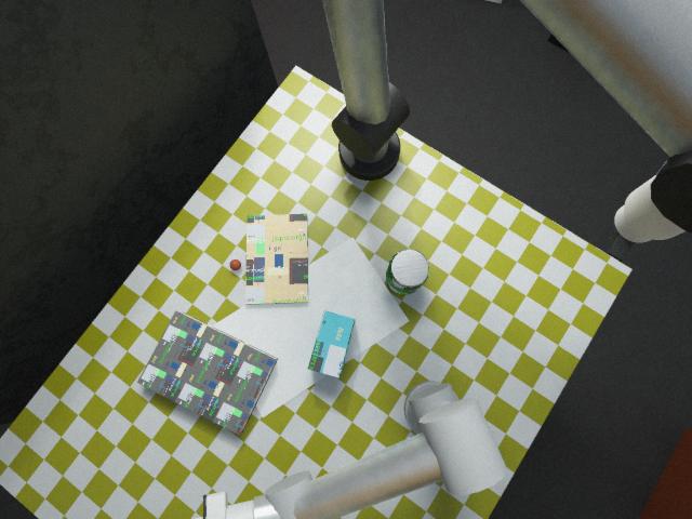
* **sensor-to-book located at (277, 258) distance:** 95.2 centimetres
* **lens-to-jar located at (407, 271) distance:** 83.8 centimetres
* **distance from camera to the spot at (61, 308):** 100.7 centimetres
